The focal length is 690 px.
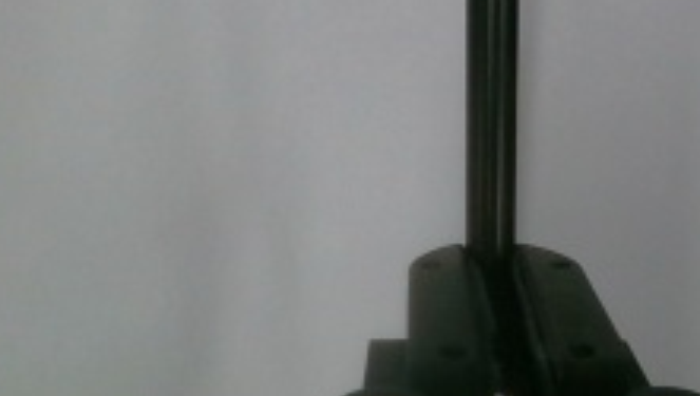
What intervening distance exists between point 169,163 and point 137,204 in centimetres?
1.3

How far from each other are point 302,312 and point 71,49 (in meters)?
0.091

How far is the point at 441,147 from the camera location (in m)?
0.187

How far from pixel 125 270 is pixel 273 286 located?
37mm

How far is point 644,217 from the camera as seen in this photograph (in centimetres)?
18.3

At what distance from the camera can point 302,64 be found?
19.1cm

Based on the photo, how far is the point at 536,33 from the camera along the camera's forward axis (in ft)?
0.639

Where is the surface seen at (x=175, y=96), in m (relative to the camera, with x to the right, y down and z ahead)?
(-0.045, -0.026, 0.188)

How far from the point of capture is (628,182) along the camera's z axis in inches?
7.29

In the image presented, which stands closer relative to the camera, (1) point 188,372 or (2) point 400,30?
(1) point 188,372

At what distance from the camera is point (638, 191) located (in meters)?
0.184

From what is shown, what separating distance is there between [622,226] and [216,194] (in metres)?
0.109

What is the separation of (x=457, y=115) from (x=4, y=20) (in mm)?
120

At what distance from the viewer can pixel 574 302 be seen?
0.278 feet

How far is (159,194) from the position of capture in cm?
18.3

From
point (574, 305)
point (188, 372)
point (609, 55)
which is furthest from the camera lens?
point (609, 55)

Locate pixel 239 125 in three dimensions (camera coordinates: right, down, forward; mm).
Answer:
(-28, -19, 187)

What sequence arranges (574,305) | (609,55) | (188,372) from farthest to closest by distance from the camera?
1. (609,55)
2. (188,372)
3. (574,305)

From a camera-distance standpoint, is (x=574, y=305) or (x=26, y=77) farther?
(x=26, y=77)

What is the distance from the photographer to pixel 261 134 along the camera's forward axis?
7.35 inches

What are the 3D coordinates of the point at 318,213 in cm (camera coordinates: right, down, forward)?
(-0.8, 0.4, 18.2)

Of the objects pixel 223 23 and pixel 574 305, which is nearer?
pixel 574 305

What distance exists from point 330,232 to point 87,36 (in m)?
0.082
